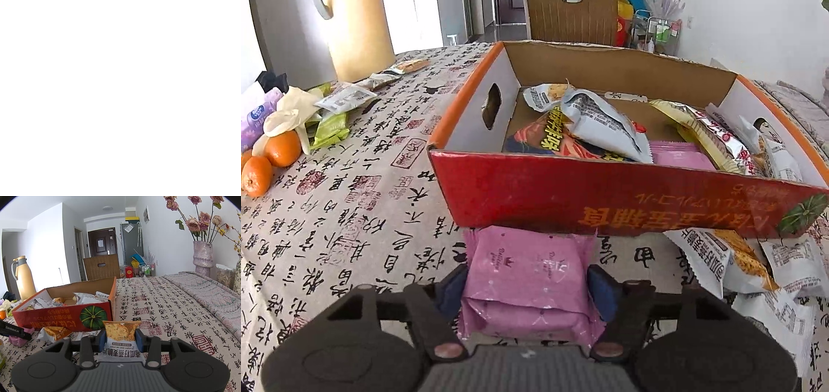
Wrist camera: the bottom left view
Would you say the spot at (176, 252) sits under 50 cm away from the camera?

no

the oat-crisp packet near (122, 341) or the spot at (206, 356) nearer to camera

spot at (206, 356)

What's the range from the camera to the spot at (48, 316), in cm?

22.1

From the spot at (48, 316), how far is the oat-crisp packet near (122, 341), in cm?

20.2

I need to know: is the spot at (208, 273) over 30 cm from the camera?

yes

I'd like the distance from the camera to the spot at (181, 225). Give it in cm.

43.7

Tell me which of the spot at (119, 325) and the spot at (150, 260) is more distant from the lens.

spot at (150, 260)

